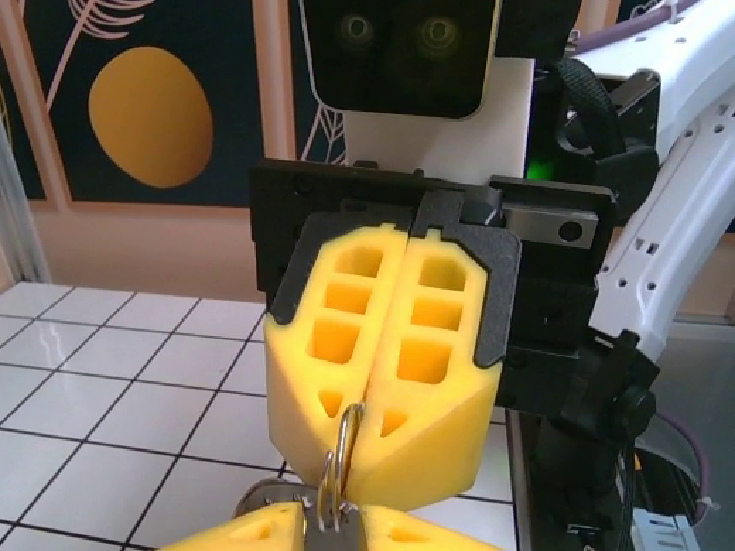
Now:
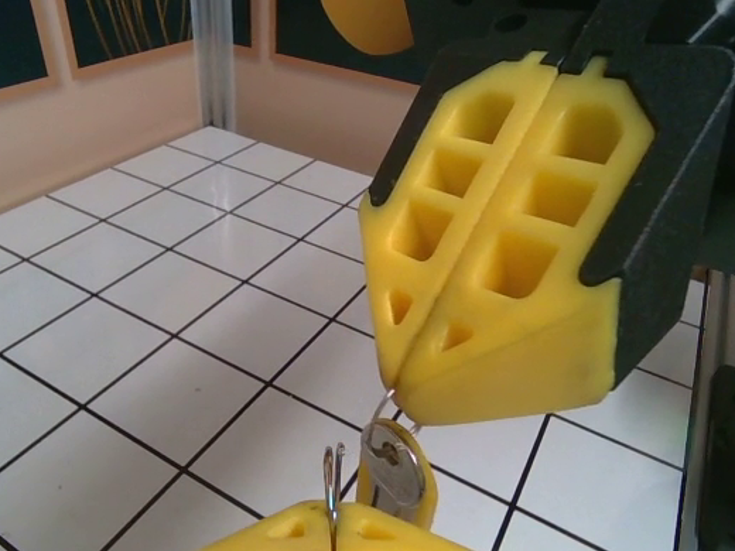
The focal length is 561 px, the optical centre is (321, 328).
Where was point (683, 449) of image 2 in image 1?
[509, 485]
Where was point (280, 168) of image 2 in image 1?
[102, 310]
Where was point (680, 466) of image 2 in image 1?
[510, 500]
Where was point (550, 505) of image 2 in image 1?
out of view
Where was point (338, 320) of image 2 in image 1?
[185, 454]
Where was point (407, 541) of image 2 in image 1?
on the gripper
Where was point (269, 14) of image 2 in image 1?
[56, 168]
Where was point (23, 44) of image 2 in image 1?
out of view
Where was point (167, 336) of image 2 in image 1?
[9, 527]
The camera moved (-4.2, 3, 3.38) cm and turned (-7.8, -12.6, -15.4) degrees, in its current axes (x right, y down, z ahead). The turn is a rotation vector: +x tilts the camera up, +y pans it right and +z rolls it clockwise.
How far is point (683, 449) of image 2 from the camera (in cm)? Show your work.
Same point in image 1: (509, 485)
Lens distortion: small
With the camera's turn undone = (509, 485) rotated by (7.8, 12.6, 15.4) degrees = (605, 480)
Parallax in x = 605 - 683 = -78 px
Pixels from centre = 605 - 321 = 284 px
Depth = (focal length * move right - pixels from centre * move ahead) / parallax = (561 * (-4.2) - 284 * 3.38) / (-78) = (-2356.2 - 959.92) / (-78) = -3316.12 / (-78) = 42.5 cm
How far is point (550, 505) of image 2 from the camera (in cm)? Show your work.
Same point in image 1: out of view, so can't triangulate
Depth by eye: about 37.6 cm
